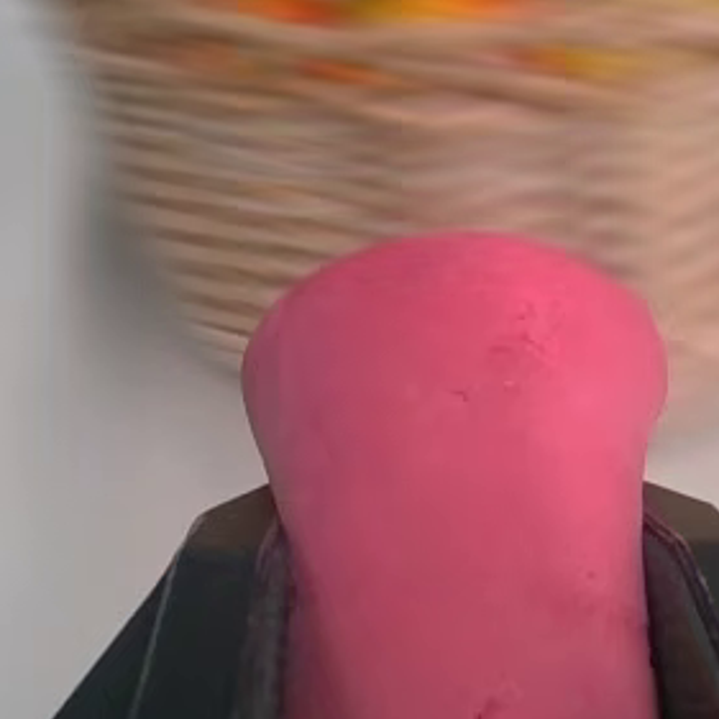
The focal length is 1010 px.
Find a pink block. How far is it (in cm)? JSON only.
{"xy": [456, 390], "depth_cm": 8.3}
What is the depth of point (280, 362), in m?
0.095
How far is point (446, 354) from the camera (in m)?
0.085
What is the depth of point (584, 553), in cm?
7.5
